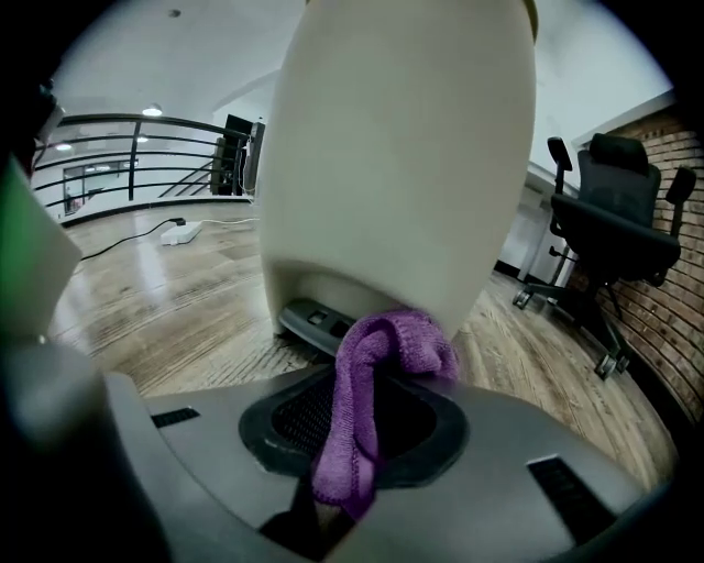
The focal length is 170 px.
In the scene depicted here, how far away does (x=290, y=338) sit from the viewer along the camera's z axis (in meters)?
0.177

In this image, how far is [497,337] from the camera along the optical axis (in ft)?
0.849

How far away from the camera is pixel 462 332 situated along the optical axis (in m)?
0.253

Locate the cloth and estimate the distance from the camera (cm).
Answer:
(381, 342), 10.0 cm

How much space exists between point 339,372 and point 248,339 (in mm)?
125

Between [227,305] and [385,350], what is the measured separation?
21.8 centimetres

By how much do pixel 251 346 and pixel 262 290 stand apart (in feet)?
0.384

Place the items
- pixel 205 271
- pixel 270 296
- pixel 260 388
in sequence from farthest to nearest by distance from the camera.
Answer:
pixel 205 271 → pixel 270 296 → pixel 260 388

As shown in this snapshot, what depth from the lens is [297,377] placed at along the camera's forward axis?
8.0cm

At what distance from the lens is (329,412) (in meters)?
0.090

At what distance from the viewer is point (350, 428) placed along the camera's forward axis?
85mm

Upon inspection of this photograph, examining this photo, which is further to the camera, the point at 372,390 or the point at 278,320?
the point at 278,320

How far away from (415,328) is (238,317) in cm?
20.3

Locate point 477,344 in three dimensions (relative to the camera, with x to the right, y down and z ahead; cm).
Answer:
(20.1, 10.2, 22.8)

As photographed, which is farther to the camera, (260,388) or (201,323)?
(201,323)

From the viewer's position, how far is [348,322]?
151 mm

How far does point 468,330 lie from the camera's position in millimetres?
263

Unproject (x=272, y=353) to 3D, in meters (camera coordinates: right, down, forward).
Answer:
(-0.084, 0.072, 0.152)
